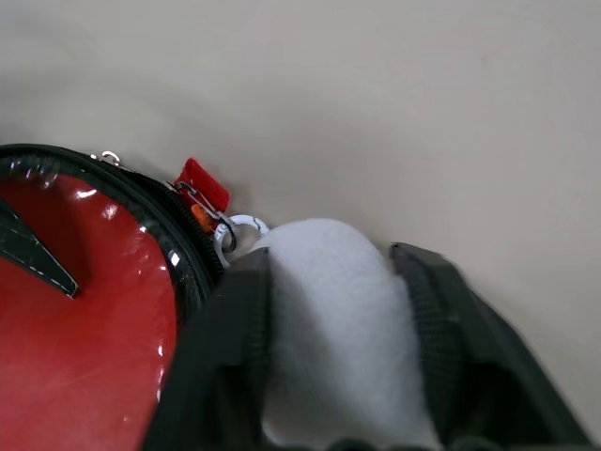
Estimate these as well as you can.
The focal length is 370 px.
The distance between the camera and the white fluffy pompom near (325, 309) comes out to 0.079 metres.
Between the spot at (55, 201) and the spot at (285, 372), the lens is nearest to the spot at (285, 372).
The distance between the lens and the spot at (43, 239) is 0.124 metres.
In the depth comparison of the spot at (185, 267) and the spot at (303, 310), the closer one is the spot at (303, 310).
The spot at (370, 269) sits 0.086 metres from the camera.
